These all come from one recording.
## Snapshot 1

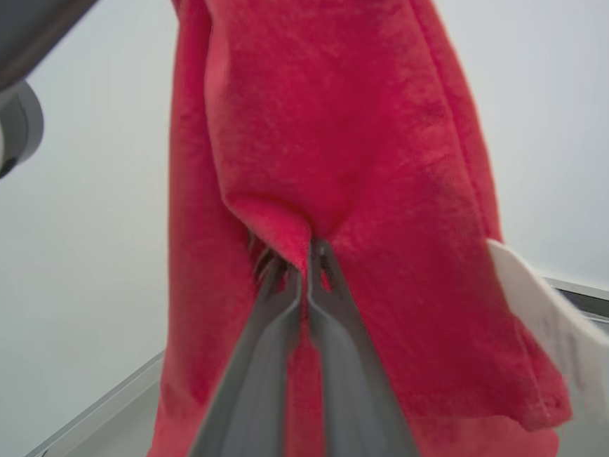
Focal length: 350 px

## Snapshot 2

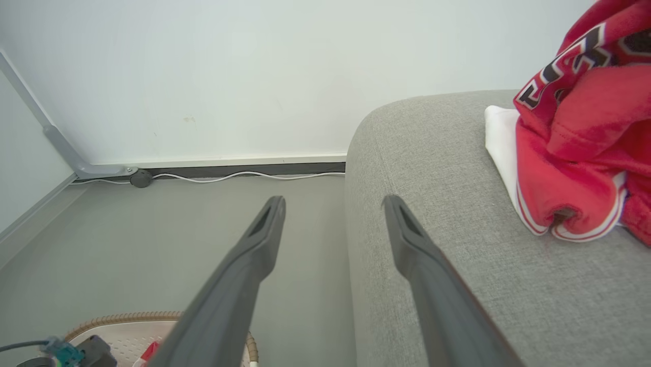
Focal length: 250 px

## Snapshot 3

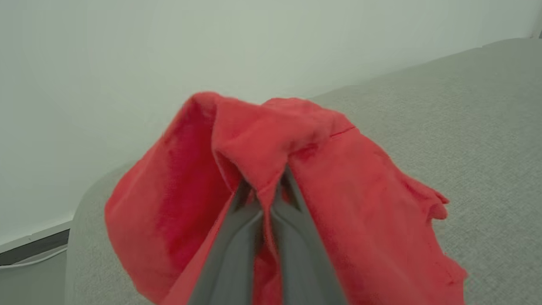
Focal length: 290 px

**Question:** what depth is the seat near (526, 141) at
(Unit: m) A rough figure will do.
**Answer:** 0.29 m

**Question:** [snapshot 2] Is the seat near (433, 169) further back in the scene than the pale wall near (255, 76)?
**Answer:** nope

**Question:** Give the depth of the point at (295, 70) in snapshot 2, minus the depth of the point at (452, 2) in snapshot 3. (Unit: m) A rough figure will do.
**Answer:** -0.22 m

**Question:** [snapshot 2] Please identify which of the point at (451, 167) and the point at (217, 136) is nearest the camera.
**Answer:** the point at (451, 167)

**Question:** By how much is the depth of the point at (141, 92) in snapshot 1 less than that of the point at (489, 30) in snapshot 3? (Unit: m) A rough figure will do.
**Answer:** 0.32 m

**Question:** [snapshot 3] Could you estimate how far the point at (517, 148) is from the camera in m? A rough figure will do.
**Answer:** 0.29 m

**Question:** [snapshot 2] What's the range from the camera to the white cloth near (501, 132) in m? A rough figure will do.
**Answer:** 0.21 m

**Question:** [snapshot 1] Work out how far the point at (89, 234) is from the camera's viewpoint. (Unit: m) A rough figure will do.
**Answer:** 0.61 m

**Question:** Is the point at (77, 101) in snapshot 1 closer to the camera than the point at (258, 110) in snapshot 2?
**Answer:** yep

